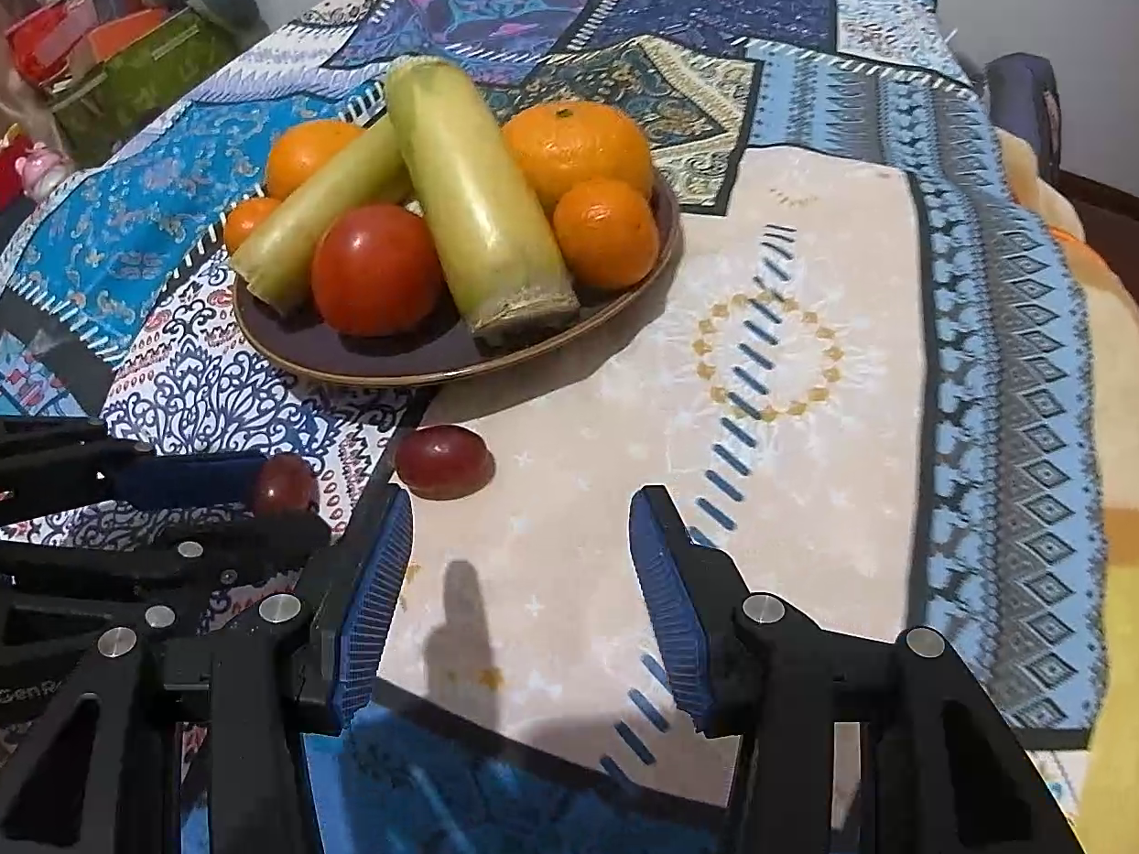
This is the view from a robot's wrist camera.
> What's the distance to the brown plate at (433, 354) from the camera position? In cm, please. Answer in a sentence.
The brown plate at (433, 354) sits 19 cm from the camera.
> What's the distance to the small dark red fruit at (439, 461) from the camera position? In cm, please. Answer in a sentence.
The small dark red fruit at (439, 461) sits 16 cm from the camera.
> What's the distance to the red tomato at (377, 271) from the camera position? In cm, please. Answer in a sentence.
The red tomato at (377, 271) sits 18 cm from the camera.
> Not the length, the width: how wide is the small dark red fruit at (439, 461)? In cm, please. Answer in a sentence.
From the image, the width of the small dark red fruit at (439, 461) is estimated at 3 cm.
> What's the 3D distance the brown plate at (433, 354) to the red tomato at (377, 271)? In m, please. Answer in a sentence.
The red tomato at (377, 271) lies at a distance from the brown plate at (433, 354) of about 0.03 m.
